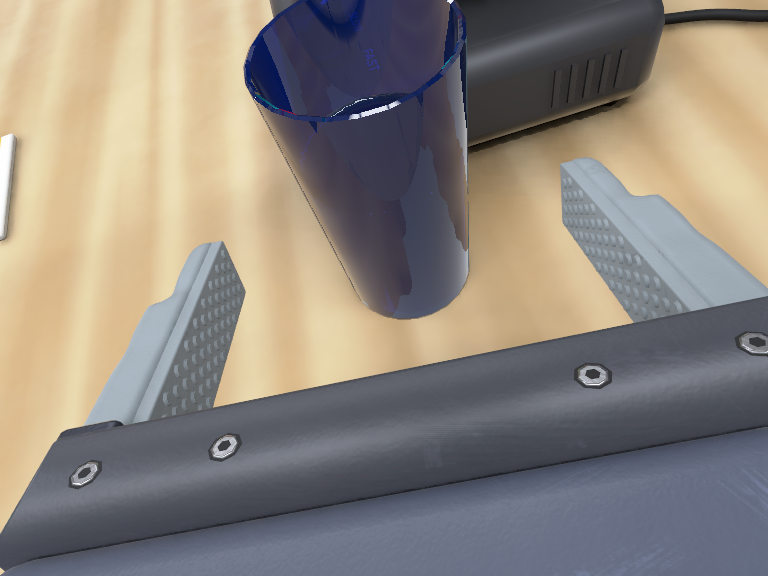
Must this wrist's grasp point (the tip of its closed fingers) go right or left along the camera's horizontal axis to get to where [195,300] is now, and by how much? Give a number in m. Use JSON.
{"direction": "left", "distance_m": 0.051}

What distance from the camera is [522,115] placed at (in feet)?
0.878

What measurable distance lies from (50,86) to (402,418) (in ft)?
1.494

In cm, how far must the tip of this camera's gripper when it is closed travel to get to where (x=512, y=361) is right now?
9.3

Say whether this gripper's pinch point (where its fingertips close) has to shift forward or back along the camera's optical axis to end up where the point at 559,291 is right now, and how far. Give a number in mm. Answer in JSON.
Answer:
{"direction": "forward", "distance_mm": 75}

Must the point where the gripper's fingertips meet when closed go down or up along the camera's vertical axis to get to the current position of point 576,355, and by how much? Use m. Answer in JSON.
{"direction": "down", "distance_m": 0.027}

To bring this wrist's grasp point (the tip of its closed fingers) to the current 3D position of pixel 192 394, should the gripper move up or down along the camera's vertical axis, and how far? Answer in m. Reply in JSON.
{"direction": "down", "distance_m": 0.041}

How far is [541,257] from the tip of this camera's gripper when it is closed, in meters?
0.111

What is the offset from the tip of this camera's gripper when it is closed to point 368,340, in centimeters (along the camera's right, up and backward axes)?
(-1.0, -4.1, -7.9)

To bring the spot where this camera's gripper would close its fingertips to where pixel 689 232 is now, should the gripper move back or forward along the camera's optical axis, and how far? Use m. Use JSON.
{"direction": "back", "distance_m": 0.051}

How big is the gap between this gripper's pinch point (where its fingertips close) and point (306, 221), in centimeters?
13.3

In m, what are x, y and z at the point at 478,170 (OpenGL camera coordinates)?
(0.050, 0.062, -0.284)

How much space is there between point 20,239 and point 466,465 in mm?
348

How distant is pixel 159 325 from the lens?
127 millimetres

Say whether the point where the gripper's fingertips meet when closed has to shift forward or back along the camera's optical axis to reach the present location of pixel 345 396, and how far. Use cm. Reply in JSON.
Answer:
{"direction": "back", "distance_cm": 8.6}

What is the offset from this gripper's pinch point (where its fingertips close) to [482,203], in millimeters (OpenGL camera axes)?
(47, 25, -109)

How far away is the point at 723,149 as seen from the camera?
0.262 metres

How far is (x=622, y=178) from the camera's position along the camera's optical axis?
0.264m

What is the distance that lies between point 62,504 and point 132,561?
1.8cm

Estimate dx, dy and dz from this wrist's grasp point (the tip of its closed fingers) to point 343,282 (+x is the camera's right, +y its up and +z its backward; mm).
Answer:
(-23, -15, -99)
